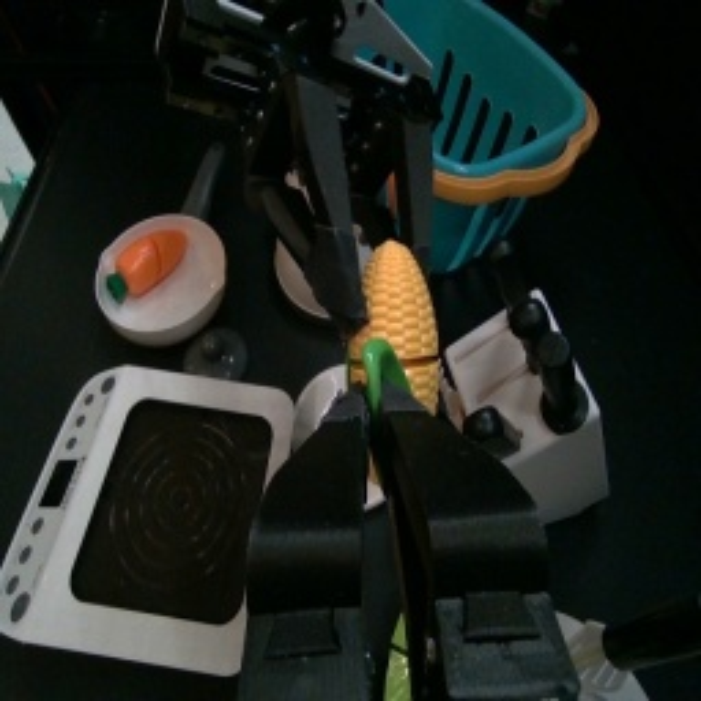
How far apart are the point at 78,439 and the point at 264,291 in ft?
0.603

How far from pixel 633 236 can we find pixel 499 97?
0.193m

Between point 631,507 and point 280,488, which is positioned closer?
point 280,488

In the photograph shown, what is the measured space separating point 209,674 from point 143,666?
0.048 metres

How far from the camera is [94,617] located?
0.862 ft

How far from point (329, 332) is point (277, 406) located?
88 millimetres

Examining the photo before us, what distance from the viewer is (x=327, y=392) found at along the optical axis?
0.355 metres

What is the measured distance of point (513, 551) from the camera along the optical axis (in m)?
0.071

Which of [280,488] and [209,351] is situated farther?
[209,351]

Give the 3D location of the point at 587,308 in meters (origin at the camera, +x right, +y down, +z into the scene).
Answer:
(0.229, -0.030, 0.417)

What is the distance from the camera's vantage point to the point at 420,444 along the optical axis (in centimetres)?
9.8

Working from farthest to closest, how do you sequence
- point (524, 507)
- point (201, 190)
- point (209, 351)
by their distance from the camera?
point (201, 190) > point (209, 351) > point (524, 507)

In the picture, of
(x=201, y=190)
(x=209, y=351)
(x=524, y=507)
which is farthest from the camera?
(x=201, y=190)

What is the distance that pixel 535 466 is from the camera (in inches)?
9.34

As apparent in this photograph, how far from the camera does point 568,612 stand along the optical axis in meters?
0.283

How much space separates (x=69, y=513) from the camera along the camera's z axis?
292 millimetres

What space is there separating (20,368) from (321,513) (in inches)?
16.45

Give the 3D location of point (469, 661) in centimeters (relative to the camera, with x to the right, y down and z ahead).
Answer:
(1.8, 3.6, 6.6)

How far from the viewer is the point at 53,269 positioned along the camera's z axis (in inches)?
17.24

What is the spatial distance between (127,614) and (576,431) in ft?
0.901

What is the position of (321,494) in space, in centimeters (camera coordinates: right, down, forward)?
(-0.6, 2.1, 8.2)

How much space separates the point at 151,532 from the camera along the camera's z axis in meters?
0.290

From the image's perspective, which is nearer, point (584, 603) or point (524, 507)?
point (524, 507)
